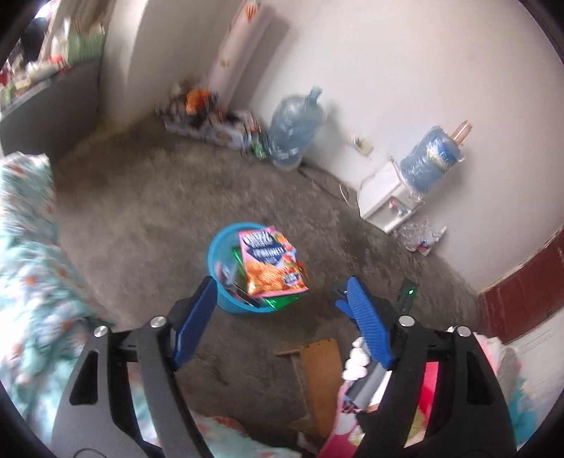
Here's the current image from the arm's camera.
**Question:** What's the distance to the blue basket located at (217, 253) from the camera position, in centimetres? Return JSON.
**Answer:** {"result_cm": 52.4}

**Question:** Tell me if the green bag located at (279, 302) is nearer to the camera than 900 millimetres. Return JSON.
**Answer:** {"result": true}

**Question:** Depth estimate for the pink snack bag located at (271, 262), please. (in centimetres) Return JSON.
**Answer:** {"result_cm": 54.3}

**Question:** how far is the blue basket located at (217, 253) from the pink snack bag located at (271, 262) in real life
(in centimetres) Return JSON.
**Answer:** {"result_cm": 14.0}

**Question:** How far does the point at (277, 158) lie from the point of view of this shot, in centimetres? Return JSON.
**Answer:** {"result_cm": 118.8}

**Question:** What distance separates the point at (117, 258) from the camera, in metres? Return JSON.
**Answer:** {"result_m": 0.550}

